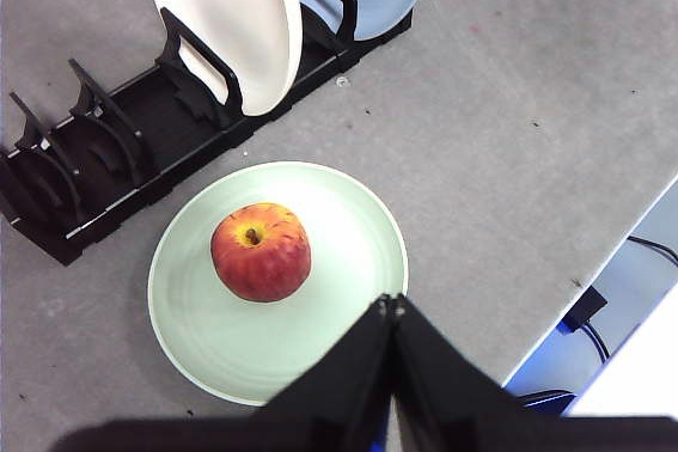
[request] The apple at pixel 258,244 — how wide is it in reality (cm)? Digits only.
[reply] 6.9
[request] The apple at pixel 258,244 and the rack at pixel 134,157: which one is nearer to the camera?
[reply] apple
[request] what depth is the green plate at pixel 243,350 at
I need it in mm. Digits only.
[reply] 416
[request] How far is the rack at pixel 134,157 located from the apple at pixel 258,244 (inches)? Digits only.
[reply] 6.3
